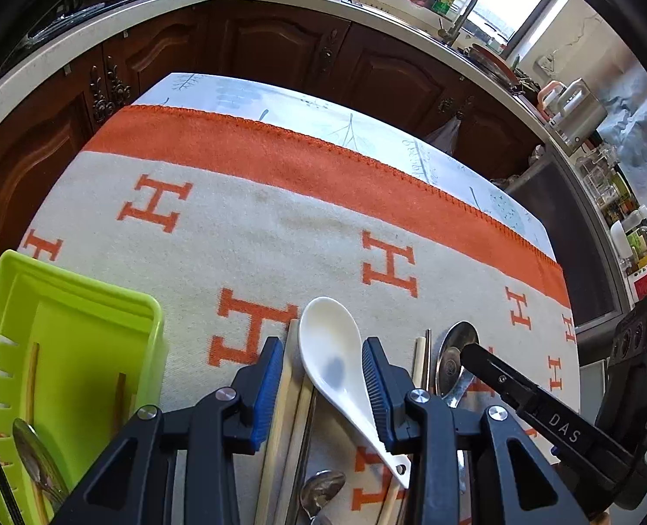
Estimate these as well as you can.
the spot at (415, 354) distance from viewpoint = 16.7 centimetres
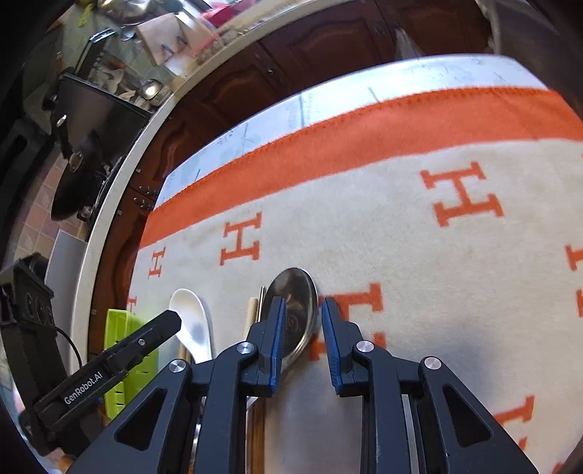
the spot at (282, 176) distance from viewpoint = 18.0 centimetres
